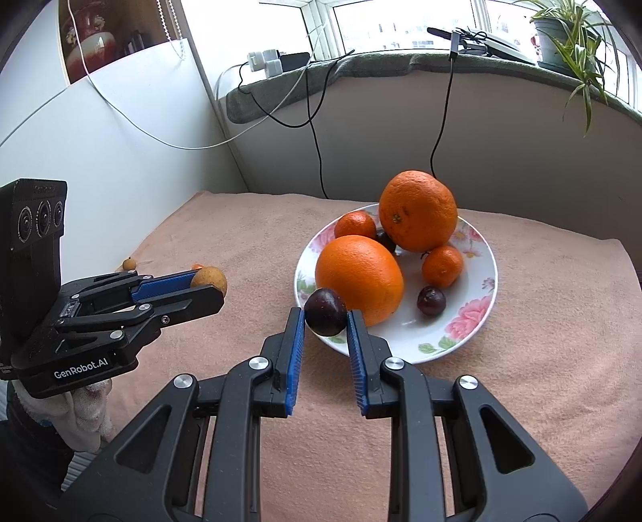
[request] depth of the dark purple cherry @ 325,311
[reply] 4.6 inches
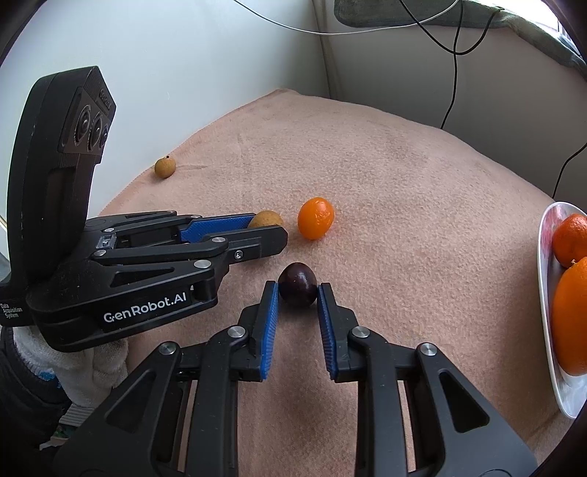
[request] depth of the dark purple grape @ 297,288
[reply] 4.6 inches
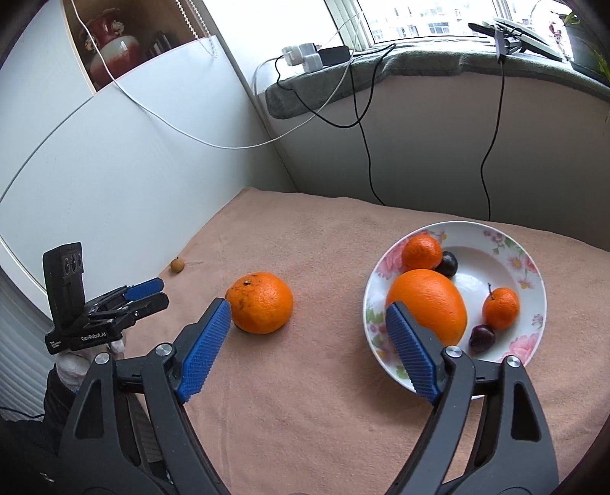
[request] depth of the spot at 360,242
[reply] 11.7 inches
